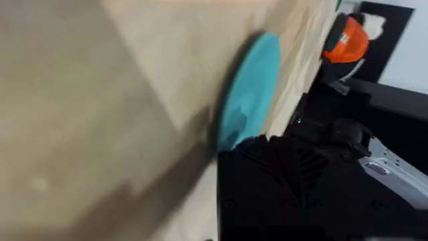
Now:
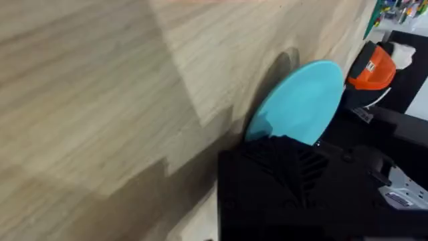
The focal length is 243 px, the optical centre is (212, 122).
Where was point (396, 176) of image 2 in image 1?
[375, 147]
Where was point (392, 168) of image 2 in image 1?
[371, 139]
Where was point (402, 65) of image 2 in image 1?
[373, 35]
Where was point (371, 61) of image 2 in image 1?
[344, 33]
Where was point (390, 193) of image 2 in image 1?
[370, 163]
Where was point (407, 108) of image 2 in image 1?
[380, 75]
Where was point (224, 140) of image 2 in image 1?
[196, 135]
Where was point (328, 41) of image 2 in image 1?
[301, 15]
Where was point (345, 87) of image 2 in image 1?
[321, 61]
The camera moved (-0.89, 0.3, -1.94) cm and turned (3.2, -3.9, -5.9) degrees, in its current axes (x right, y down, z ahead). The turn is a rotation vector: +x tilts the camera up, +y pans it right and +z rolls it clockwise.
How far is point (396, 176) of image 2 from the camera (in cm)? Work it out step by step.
Same point in image 1: (375, 147)
Lens distortion: small
With the camera's turn undone = (375, 147) rotated by (-3.2, 3.9, 5.9) degrees = (397, 181)
Disparity in y = 181 - 176 = 5 px, too small to triangulate
Depth ≈ 48.4 cm
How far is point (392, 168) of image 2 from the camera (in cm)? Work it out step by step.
Same point in image 1: (371, 139)
Lens distortion: small
With the camera's turn undone = (371, 139) rotated by (-3.2, 3.9, 5.9) degrees = (394, 172)
Disparity in y = 172 - 168 = 4 px, too small to triangulate
Depth ≈ 49.4 cm
